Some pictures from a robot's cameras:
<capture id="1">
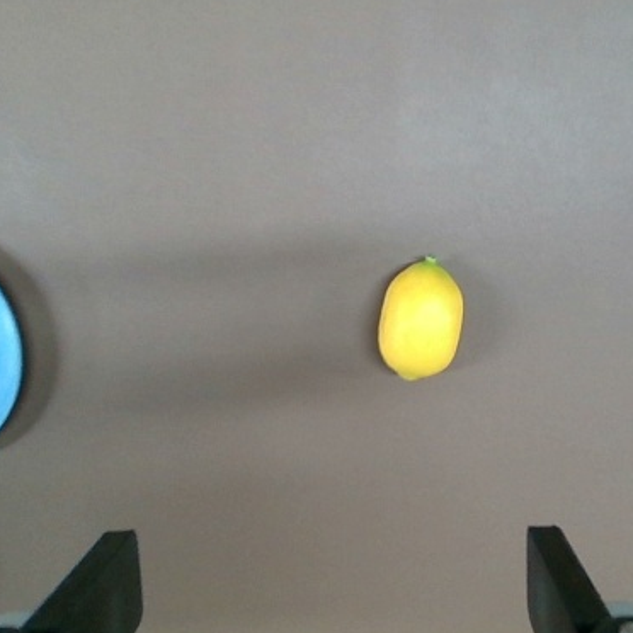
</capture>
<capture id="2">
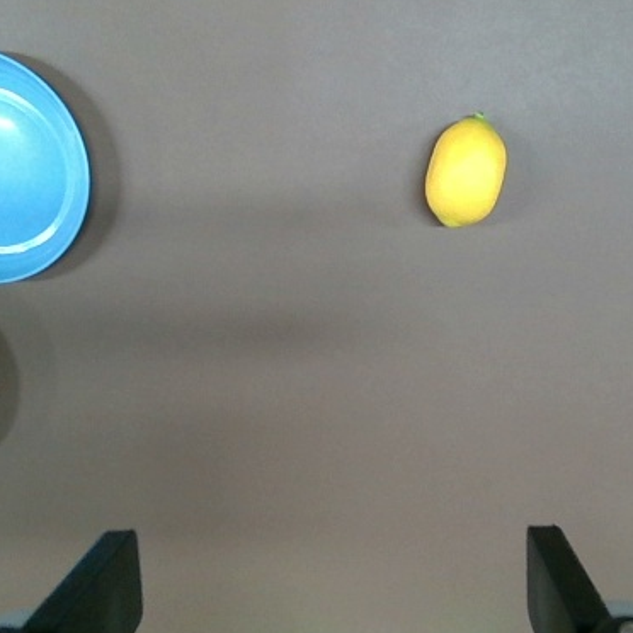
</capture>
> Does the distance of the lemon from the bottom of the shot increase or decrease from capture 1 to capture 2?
increase
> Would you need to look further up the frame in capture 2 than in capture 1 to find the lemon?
yes
